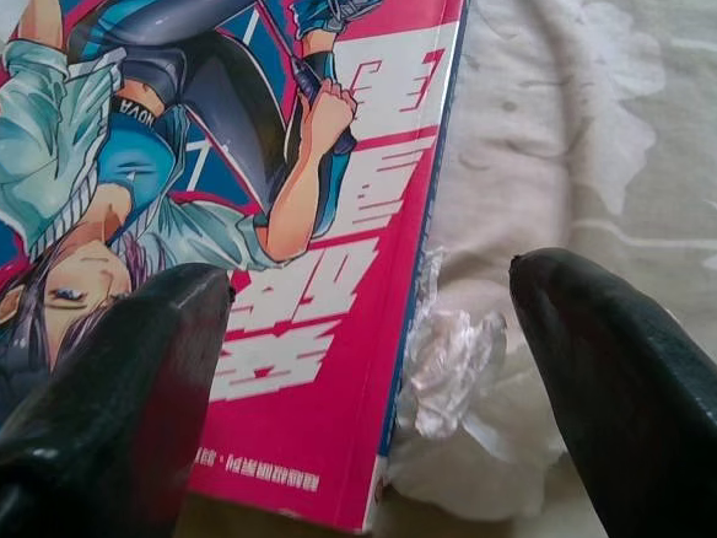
Query: How much distance separates the camera from the point at (128, 123)?
Result: The point at (128, 123) has a depth from the camera of 5.9 inches.
Query: farther from camera: the point at (501, 369) or the point at (452, 128)?
Result: Given the point at (501, 369) and the point at (452, 128), the farther one from the lens is the point at (452, 128).
Query: what depth is the point at (420, 63) at
Result: From where the picture was taken, the point at (420, 63) is about 6.0 inches away.
Query: Where along the depth axis is the point at (312, 313), counting from the camera?
Result: The camera is separated from the point at (312, 313) by 5.0 inches.
